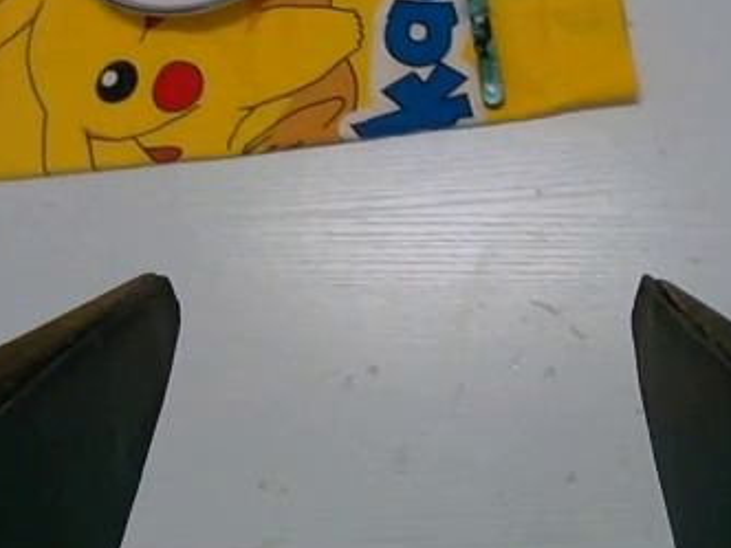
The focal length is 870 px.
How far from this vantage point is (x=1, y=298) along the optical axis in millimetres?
555

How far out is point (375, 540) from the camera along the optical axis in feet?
1.565

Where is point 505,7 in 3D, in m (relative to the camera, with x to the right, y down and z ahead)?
(0.086, -0.164, 0.516)

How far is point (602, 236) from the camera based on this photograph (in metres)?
0.479

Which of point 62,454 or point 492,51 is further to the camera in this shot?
point 492,51

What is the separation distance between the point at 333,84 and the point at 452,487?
9.78 inches

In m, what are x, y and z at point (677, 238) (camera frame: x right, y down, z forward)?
(0.174, -0.019, 0.469)

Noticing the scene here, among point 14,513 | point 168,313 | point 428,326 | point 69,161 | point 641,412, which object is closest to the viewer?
point 14,513

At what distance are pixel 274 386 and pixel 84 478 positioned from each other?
389 mm

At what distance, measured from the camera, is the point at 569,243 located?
0.482 meters

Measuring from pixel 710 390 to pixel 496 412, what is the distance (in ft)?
1.221

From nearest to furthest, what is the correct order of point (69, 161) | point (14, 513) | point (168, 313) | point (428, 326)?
point (14, 513)
point (168, 313)
point (428, 326)
point (69, 161)

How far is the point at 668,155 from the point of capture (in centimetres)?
47.9

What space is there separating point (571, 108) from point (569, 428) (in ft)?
0.599

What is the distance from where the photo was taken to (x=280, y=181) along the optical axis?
0.528 m

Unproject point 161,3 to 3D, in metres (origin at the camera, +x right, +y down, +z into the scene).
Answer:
(-0.132, -0.177, 0.561)

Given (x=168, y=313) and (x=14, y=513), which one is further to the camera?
(x=168, y=313)

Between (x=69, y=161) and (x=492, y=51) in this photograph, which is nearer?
(x=492, y=51)

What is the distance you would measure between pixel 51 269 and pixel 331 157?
0.187 m

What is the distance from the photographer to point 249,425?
505 mm

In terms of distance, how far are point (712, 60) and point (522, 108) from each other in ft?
0.377

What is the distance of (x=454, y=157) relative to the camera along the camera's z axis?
1.662 feet

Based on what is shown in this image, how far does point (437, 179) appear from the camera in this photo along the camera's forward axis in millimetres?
506
